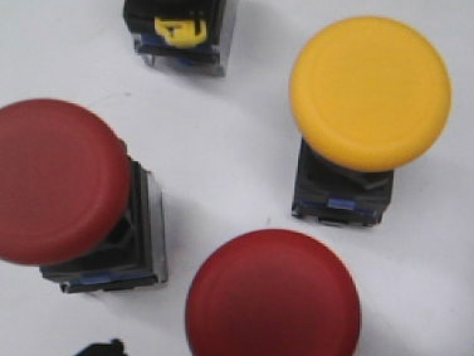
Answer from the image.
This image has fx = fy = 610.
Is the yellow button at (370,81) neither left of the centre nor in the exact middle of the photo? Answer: yes
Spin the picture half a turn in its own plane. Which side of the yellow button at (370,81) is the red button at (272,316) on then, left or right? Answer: right
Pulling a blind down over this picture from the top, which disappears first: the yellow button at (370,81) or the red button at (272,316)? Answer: the yellow button
